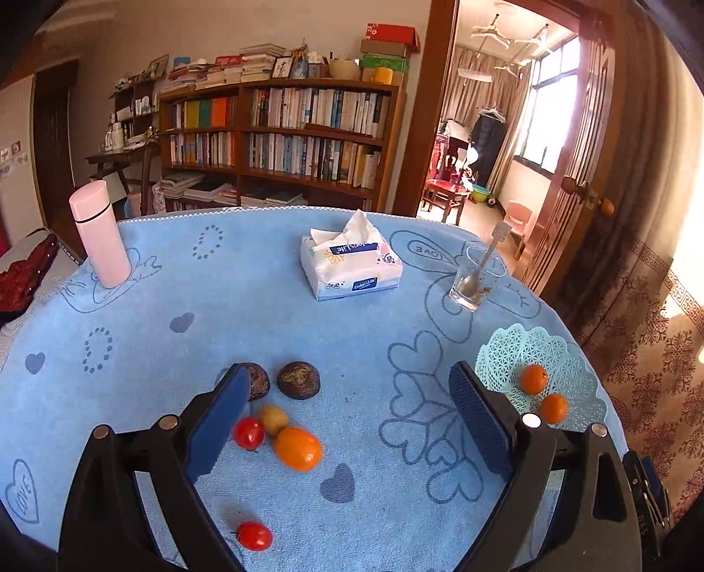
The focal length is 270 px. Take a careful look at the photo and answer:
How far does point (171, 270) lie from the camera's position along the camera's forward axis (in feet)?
1.14

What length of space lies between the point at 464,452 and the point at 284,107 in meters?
1.49

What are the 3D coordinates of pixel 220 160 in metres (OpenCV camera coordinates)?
(-0.805, -0.806, 1.414)

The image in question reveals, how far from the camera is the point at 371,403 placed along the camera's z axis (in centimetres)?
25.4

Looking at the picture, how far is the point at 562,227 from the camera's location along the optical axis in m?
0.70

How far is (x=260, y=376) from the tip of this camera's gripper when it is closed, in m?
0.15

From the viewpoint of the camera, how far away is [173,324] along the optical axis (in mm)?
278

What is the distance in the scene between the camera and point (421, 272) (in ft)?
1.44

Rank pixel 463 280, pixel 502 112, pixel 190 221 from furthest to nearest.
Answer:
pixel 502 112
pixel 190 221
pixel 463 280

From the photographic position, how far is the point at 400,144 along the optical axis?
1.23 m

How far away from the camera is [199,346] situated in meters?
0.27

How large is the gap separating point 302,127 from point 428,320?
122.3 cm

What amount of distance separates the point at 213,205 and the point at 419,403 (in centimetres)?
173.6

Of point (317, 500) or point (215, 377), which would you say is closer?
point (317, 500)

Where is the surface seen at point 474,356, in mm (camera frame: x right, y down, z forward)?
(160, 85, 315)

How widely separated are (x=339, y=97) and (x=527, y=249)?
1377mm

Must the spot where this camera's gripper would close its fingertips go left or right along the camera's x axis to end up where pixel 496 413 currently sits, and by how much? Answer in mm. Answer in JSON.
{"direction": "right", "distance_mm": 49}

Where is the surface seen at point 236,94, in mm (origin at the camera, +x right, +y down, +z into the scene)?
(-646, -1118, 1153)

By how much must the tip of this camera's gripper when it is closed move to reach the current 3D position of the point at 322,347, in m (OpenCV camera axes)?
(-0.030, 0.029, 0.168)

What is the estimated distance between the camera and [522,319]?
37.7cm

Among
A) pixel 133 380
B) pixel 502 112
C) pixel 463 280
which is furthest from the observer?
pixel 502 112

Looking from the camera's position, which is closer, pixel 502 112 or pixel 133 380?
pixel 133 380

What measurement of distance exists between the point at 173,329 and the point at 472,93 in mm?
5359

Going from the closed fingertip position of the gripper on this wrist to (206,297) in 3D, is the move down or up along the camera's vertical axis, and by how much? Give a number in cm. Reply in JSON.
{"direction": "up", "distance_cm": 2.5}

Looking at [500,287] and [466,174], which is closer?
[500,287]

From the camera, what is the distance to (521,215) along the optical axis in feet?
7.93

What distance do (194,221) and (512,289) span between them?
0.59m
